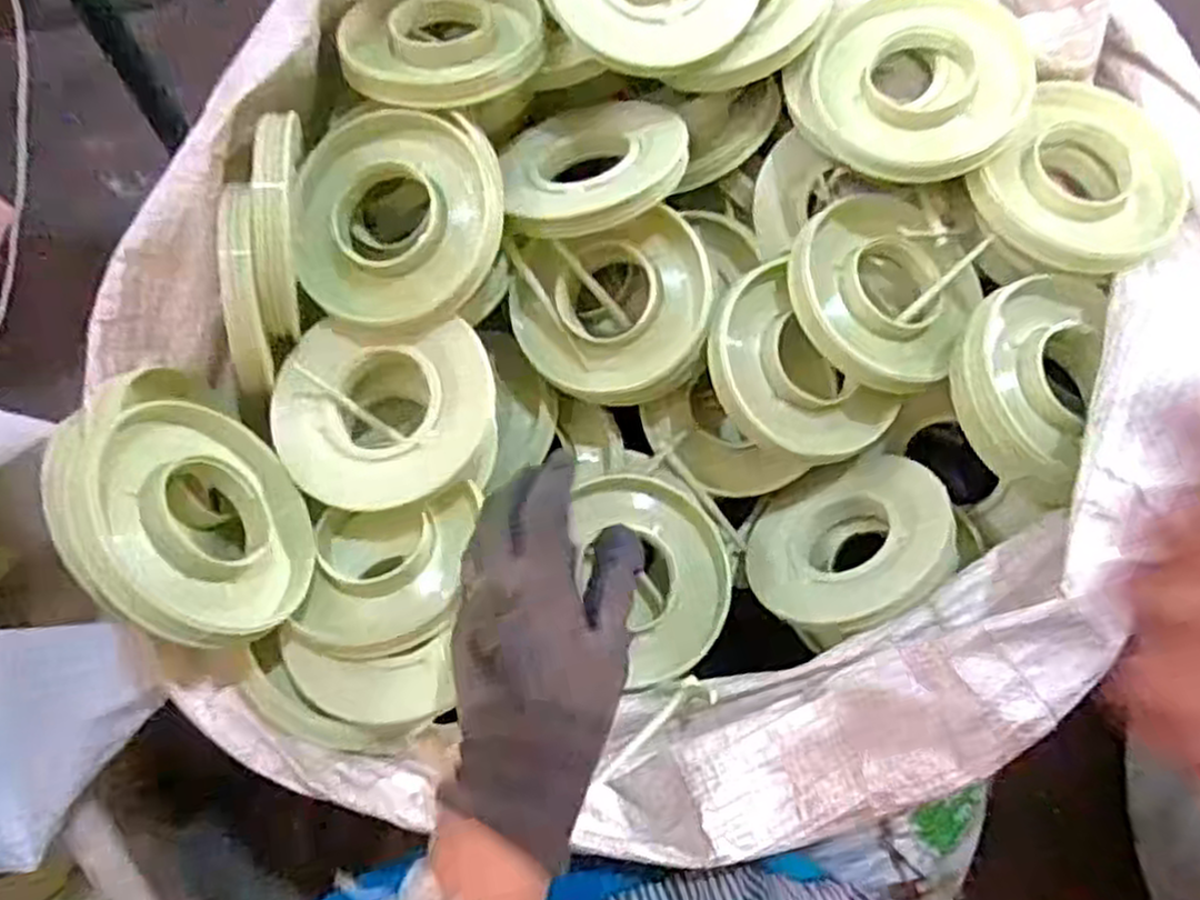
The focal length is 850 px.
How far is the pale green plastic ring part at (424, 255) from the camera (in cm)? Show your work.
Edge pixels: (399, 108), (399, 329)
Actual size ≈ 13.2 cm
Size in the image = 329 - 108 = 221 px
Distance from the camera = focal length * actual size / size in the image = 850 * 13.2 / 221 = 50.8 cm
